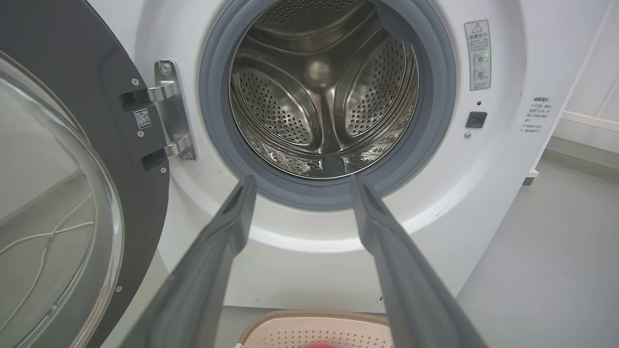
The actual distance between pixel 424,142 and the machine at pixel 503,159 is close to 11 cm.
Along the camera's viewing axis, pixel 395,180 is 37 cm out.
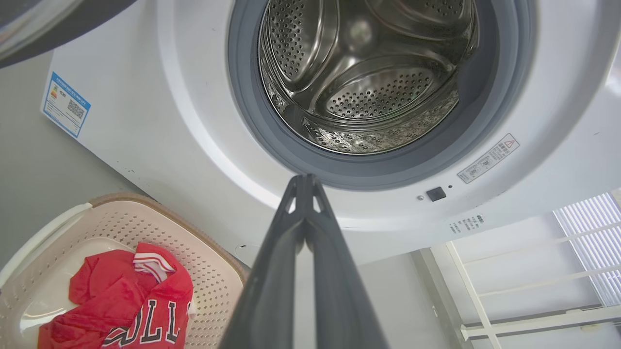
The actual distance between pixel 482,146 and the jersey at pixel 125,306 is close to 54 cm.
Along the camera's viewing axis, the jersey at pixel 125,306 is 34 cm out.
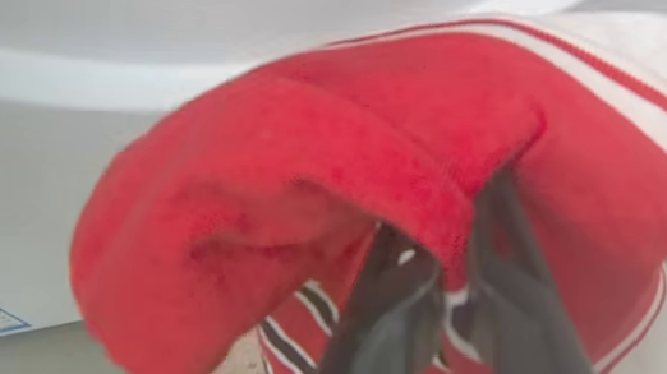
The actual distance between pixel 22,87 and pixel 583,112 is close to 26 cm.
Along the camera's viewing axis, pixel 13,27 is 28 cm out.
